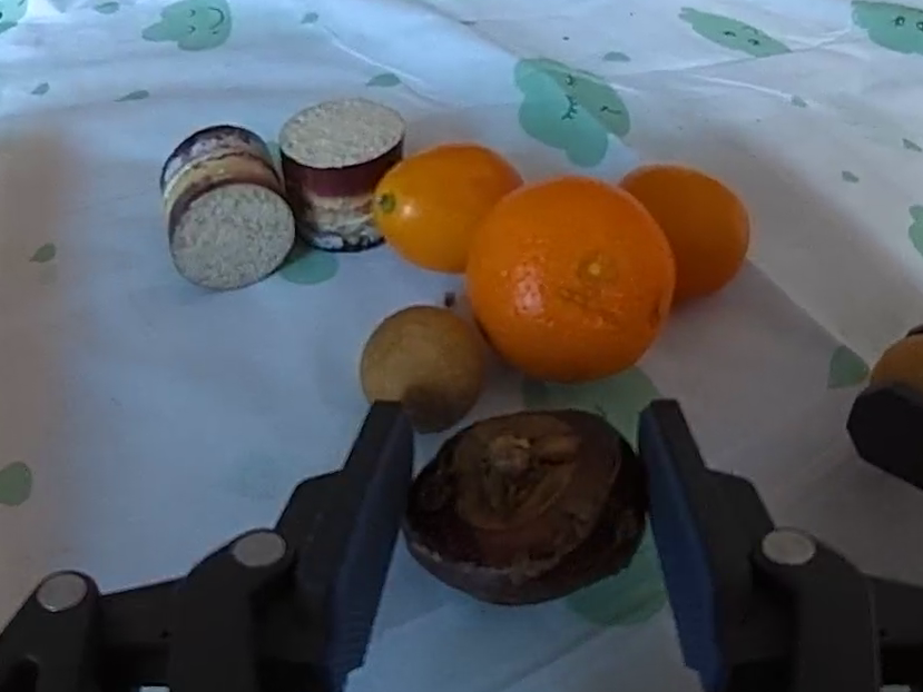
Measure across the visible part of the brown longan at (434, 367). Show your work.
Physical span ≈ 2.5 cm
Endpoints: (373, 331), (480, 394)
Span in the image = √((480 − 373)² + (394 − 331)²) = 124 px
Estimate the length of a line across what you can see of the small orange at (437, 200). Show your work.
Physical span ≈ 3.3 cm
Endpoints: (401, 255), (476, 144)
Span in the image = √((476 − 401)² + (255 − 144)²) = 134 px
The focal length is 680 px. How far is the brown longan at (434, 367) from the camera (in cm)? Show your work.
Distance from the camera = focal length × physical span ÷ span in the image = 680 × 2.5 ÷ 124 = 13.7 cm
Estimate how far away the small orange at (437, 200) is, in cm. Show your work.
Distance from the camera = focal length × physical span ÷ span in the image = 680 × 3.3 ÷ 134 = 16.7 cm
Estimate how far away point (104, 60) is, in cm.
25.1
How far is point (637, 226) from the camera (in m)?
0.148
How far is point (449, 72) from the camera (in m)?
0.260
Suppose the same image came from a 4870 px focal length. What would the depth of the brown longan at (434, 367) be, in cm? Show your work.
Distance from the camera = focal length × physical span ÷ span in the image = 4870 × 2.5 ÷ 124 = 98.2 cm
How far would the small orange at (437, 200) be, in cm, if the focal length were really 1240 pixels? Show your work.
Distance from the camera = focal length × physical span ÷ span in the image = 1240 × 3.3 ÷ 134 = 30.5 cm
